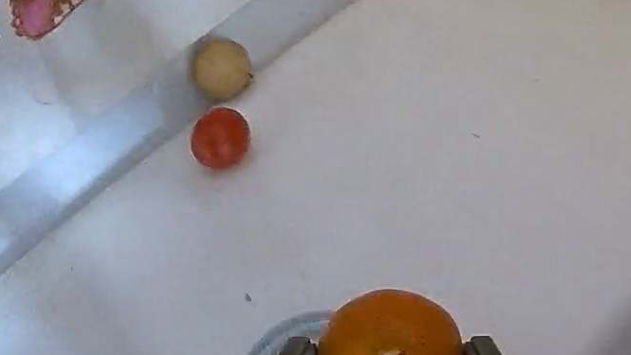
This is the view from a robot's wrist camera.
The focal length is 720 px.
1. If they were matching objects, which would take up fewer pixels in this wrist-camera shot, the small orange at pixel (x=389, y=351) or the red cherry tomato at pixel (x=219, y=143)? Format: JSON
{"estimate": "the red cherry tomato"}
2. Would pushing the red cherry tomato at pixel (x=219, y=143) to the left, as seen from the camera, move it toward the small orange at pixel (x=389, y=351)? Format: JSON
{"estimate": "no"}
3. If this picture were rotated 90 degrees counterclockwise, which of the red cherry tomato at pixel (x=219, y=143) or the small orange at pixel (x=389, y=351) would be further left? Format: JSON
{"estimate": "the red cherry tomato"}
4. If a box is put right beside the red cherry tomato at pixel (x=219, y=143) on its left-hand side in the picture, is it horizontally closer to the small orange at pixel (x=389, y=351) than the red cherry tomato at pixel (x=219, y=143) is? Format: JSON
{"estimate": "no"}
